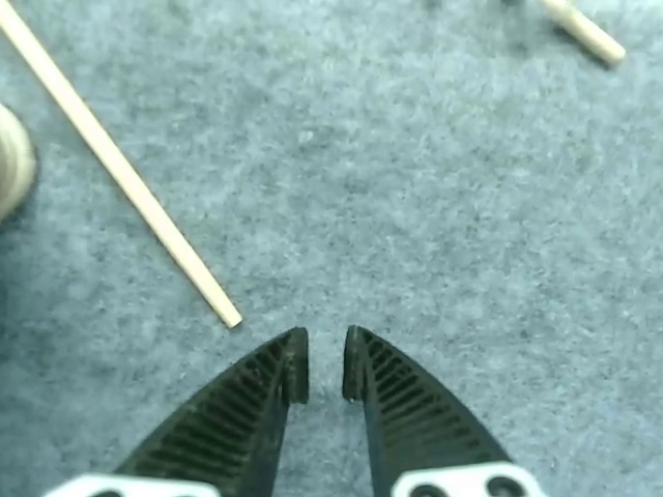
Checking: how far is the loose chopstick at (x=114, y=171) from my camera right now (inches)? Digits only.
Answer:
5.2
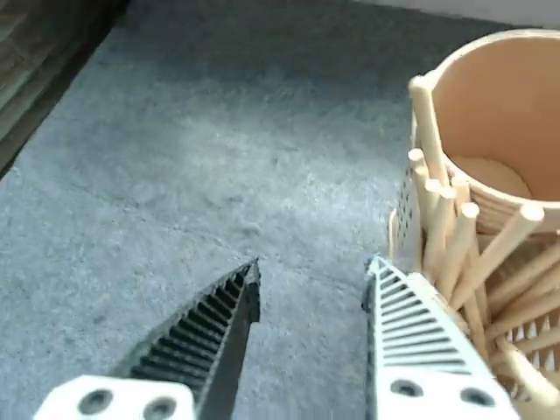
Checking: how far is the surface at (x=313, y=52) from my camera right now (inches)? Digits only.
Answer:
15.8
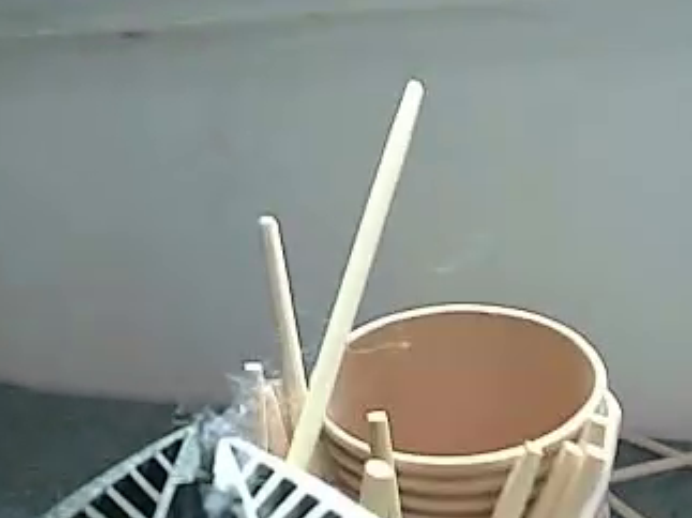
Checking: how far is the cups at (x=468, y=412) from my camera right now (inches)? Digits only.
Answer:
11.7
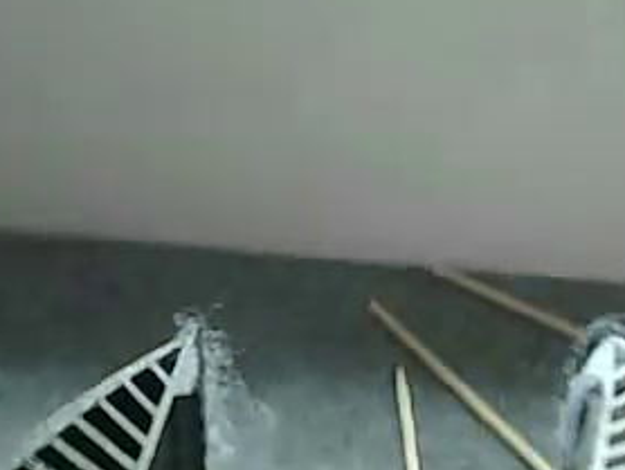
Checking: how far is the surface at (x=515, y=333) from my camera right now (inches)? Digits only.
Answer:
20.3
